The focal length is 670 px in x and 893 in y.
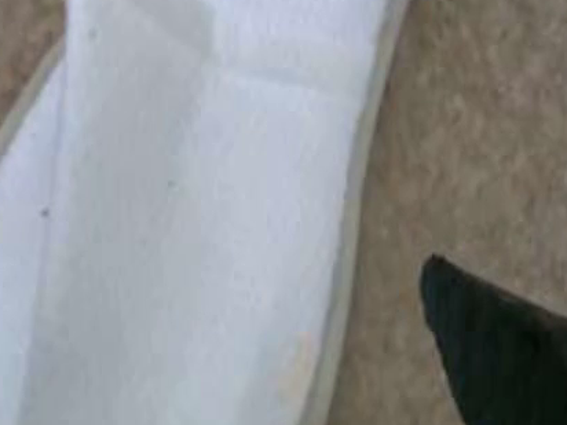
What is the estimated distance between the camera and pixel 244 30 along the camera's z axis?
0.687 ft

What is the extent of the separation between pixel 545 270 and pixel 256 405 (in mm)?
106

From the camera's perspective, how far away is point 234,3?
0.700ft

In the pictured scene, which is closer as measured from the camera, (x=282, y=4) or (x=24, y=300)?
(x=24, y=300)

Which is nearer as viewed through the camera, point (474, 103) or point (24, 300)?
point (24, 300)

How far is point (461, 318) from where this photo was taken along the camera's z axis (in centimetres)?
12.5

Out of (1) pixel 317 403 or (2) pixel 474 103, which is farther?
(2) pixel 474 103

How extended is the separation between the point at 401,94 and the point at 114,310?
0.120m

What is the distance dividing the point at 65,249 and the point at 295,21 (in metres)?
0.096

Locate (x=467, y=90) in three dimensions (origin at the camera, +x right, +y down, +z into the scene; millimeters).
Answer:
(59, -30, 246)

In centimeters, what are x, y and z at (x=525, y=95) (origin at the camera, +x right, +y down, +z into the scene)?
(7.8, -2.8, 24.9)

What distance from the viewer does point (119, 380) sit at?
6.27 inches

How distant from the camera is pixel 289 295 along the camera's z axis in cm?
18.6

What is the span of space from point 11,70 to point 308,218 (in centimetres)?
10.8

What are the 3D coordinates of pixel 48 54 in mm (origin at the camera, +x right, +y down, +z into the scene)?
(-77, -40, 214)

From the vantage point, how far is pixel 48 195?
7.25 inches

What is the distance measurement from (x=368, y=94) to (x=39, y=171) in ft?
0.344

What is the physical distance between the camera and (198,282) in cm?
17.5

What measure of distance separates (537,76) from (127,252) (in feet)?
0.507

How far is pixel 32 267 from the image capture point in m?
0.171

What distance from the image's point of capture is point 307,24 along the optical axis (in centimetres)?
21.9
